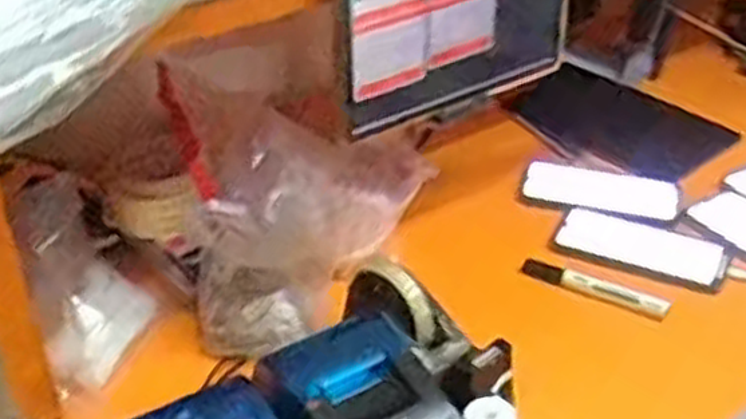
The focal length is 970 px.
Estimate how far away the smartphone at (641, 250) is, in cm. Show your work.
Edges: (558, 226), (726, 273)
Physical size across the line of sight ≈ 18.0 cm
Size in the image = √((726 - 558)² + (273 - 226)²) = 174 px
Depth = focal length × physical size / size in the image = 970 × 18.0 / 174 = 100.3 cm
